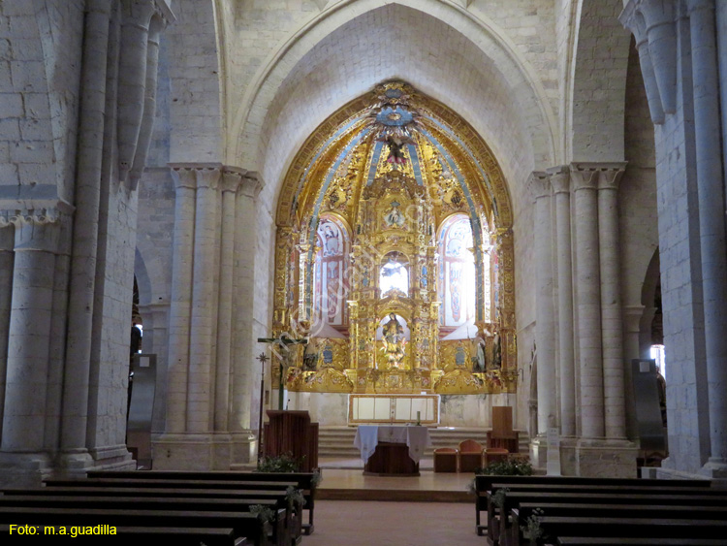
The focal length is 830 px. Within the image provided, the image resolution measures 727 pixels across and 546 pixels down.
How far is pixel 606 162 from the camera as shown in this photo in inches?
597

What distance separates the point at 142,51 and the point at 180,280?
6488 millimetres

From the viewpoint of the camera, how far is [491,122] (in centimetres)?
2011

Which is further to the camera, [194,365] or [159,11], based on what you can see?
[194,365]

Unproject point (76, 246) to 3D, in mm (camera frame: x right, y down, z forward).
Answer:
(-3047, -277, 8812)

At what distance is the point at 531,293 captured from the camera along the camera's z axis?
19.0 meters

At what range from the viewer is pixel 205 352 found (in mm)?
15250

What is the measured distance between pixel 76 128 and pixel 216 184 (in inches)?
275

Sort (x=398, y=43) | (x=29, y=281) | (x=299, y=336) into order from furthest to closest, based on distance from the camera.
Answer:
1. (x=299, y=336)
2. (x=398, y=43)
3. (x=29, y=281)

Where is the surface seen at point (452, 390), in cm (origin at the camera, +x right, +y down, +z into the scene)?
(262, 346, 2452)

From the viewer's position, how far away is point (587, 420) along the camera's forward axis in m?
14.4

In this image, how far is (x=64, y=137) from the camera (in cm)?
866

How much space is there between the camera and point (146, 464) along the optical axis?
580 inches

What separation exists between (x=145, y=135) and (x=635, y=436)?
975cm

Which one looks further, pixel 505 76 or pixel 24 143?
pixel 505 76

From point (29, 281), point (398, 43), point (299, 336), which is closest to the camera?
point (29, 281)

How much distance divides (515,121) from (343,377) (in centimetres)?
1009

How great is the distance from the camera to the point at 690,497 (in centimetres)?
660

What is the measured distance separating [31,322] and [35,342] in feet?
0.69

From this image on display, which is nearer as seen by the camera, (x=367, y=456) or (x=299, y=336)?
(x=367, y=456)

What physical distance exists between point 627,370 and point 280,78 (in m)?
8.81

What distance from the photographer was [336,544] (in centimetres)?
873

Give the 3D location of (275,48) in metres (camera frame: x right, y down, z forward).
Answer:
(-1.77, -4.53, 16.81)
